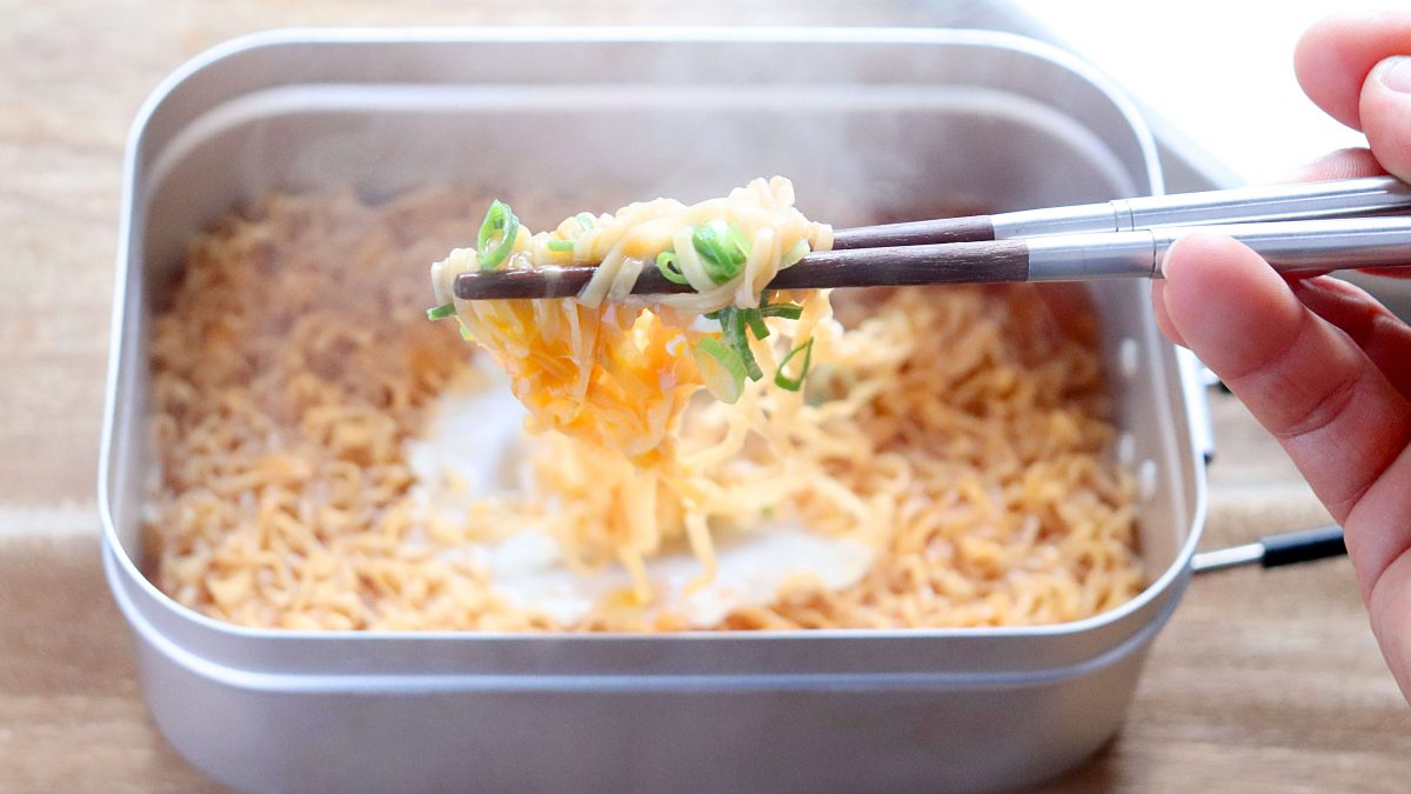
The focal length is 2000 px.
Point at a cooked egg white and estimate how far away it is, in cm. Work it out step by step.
Location: (536, 560)
Endpoints: (405, 458), (846, 585)
Size in the image = sqrt((846 - 405)**2 + (585 - 458)**2) = 459 px
True size ~ 7.2 cm
Distance from the camera = focal length * true size / size in the image = 2000 * 7.2 / 459 = 31.4 cm
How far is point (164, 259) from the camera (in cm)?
32.9
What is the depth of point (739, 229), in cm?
25.2
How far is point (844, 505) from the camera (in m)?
0.314
